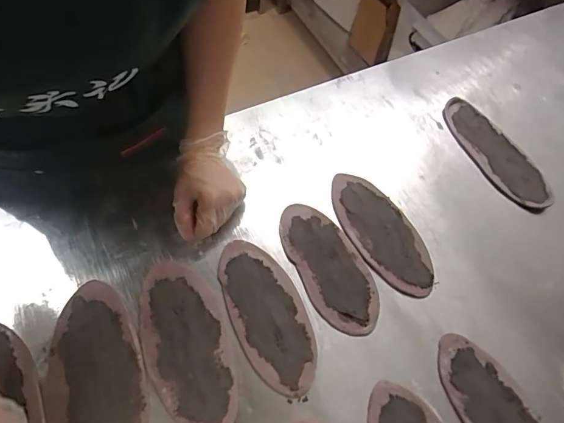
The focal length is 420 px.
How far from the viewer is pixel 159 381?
1.483ft

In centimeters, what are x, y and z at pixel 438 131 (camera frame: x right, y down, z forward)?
(24.4, -12.6, 65.9)

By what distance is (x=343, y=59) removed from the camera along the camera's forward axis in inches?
67.03

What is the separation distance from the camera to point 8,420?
1.169 feet

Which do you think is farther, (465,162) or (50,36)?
(465,162)

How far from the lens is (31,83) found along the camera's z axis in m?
0.298

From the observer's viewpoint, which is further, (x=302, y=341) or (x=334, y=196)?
(x=334, y=196)

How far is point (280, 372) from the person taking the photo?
467 millimetres

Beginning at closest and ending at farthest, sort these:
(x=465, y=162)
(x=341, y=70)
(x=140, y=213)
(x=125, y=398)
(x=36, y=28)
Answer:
(x=36, y=28) → (x=125, y=398) → (x=140, y=213) → (x=465, y=162) → (x=341, y=70)

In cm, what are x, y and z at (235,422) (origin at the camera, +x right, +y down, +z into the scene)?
(-4.9, 22.2, 44.4)

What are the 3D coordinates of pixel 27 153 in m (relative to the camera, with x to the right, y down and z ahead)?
(-0.275, -0.063, 0.444)

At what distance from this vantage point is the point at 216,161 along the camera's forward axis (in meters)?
0.534

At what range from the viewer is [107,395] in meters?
0.437

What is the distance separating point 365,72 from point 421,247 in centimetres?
32.5

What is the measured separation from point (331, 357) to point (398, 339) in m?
0.082

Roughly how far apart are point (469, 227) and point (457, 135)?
0.159 meters

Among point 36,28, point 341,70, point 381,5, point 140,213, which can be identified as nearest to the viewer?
point 36,28

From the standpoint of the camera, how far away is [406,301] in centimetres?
52.0

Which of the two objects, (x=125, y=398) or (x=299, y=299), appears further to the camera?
(x=299, y=299)

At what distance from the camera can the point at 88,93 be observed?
1.118ft

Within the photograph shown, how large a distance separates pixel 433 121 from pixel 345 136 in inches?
5.78

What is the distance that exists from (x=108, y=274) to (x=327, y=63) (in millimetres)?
1502

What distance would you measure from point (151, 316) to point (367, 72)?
1.690 ft
